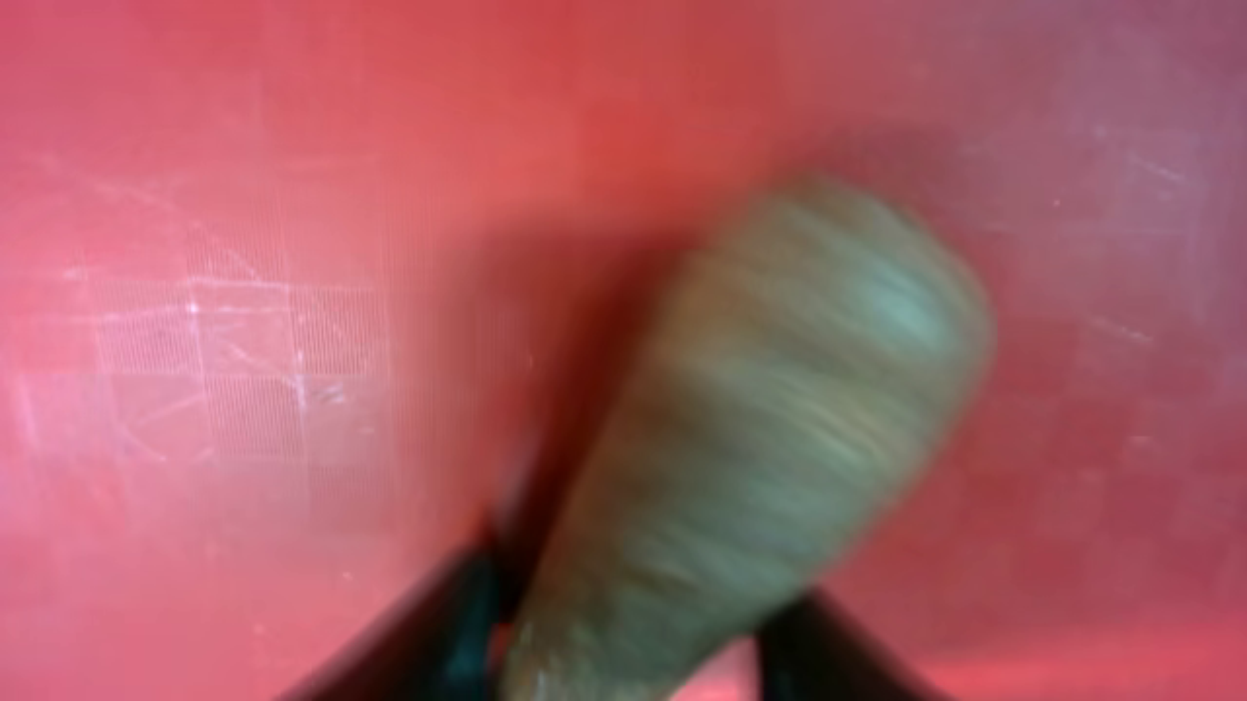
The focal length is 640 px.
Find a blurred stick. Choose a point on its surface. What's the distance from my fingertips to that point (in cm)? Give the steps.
Where the fingertips would meet: at (620, 576), depth ≈ 9.5 cm
Blurred stick: at (758, 429), depth ≈ 7.5 cm
Forward = object depth − fingertip depth = 7.5 − 9.5 = -2.0 cm
Right of the fingertips ≈ 1.7 cm
Down from the fingertips ≈ -2.5 cm
Distance = √(forward² + right² + down²) = √((-2.0)² + 1.7² + (-2.5)²) = 3.6 cm
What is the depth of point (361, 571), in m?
0.100
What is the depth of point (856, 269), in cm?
7.6
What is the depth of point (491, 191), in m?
0.080
